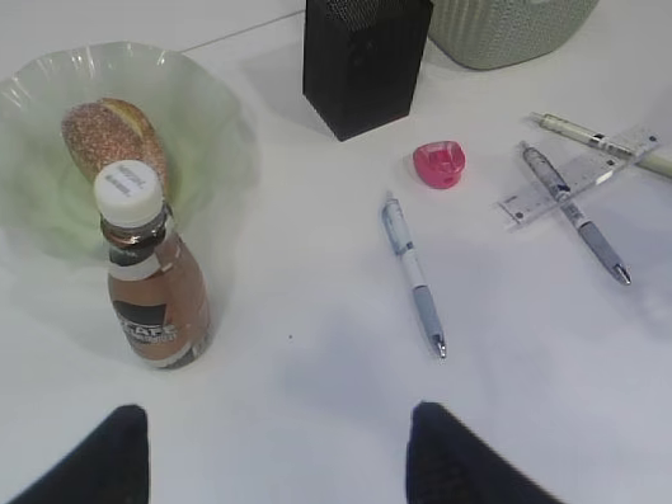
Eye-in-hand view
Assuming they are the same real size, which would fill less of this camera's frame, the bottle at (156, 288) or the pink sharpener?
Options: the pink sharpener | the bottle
the pink sharpener
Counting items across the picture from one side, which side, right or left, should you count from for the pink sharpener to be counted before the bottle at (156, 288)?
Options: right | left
right
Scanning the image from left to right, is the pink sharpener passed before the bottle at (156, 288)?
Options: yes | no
no
